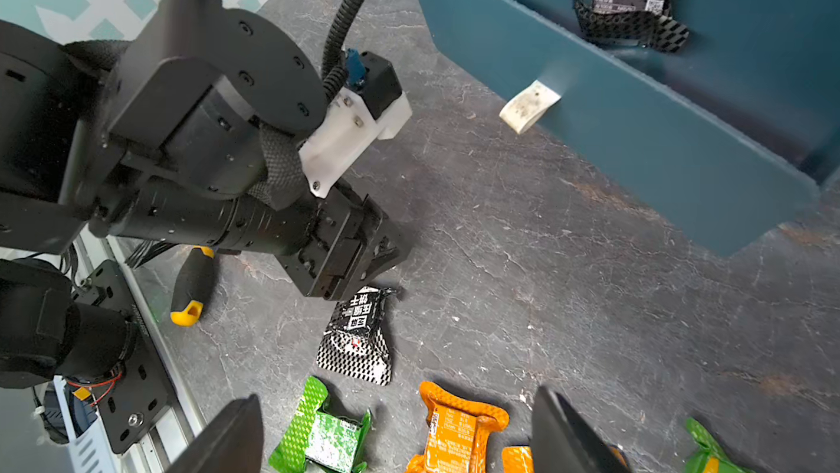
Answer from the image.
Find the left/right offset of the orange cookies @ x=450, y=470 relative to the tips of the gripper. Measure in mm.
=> Right by 41 mm.
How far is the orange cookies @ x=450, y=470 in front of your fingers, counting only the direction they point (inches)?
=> Roughly 4.3 in.
